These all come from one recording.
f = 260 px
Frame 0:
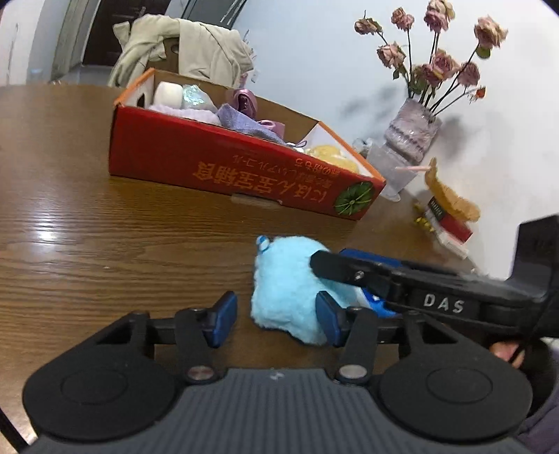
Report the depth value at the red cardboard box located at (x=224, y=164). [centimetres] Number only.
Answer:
24.1
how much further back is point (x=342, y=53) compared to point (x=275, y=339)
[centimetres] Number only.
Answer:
78.5
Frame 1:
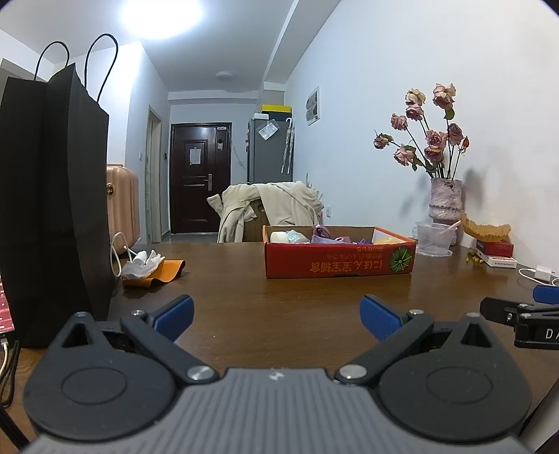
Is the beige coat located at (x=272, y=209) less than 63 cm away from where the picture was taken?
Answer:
No
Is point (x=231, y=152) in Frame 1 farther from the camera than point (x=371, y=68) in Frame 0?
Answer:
Yes
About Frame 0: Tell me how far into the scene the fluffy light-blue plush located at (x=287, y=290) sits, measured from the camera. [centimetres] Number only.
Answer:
16.3
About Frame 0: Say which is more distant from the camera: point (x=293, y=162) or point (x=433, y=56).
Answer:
point (x=433, y=56)
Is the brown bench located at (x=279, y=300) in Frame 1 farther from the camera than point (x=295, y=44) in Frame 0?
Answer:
No
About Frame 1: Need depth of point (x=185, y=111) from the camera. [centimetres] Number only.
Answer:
439.6
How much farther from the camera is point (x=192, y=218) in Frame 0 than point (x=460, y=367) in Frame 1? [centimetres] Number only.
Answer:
16.9
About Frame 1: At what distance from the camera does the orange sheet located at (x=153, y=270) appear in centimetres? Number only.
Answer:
46.1
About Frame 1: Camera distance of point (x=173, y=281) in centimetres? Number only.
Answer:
46.6
